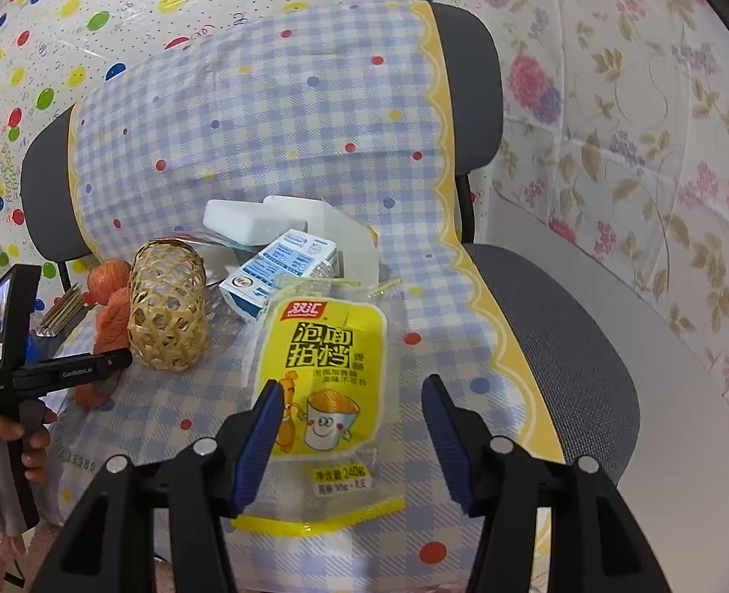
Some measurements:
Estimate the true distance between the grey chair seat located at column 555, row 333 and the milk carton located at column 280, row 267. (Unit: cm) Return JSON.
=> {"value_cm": 25.9}
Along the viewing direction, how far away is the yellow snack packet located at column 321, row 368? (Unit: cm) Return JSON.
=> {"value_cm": 17.5}
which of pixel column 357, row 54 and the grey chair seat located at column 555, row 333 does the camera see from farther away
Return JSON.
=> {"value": "pixel column 357, row 54"}
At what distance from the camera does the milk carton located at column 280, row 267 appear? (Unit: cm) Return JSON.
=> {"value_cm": 29.2}
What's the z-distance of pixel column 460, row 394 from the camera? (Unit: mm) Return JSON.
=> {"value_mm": 205}
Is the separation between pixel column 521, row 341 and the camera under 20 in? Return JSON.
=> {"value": true}
